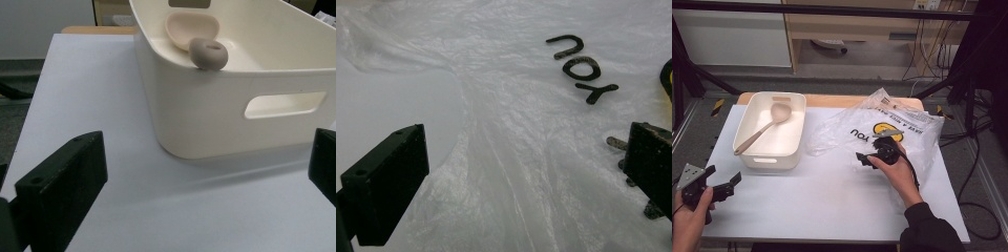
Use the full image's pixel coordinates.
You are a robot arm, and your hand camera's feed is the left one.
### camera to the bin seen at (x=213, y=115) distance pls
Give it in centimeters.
roughly 16 cm

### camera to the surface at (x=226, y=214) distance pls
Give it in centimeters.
roughly 17 cm

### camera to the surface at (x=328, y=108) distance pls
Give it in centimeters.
roughly 19 cm

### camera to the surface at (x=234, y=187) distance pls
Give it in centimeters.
roughly 19 cm

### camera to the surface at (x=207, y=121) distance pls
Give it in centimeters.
roughly 17 cm

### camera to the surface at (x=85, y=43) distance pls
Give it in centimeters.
roughly 36 cm

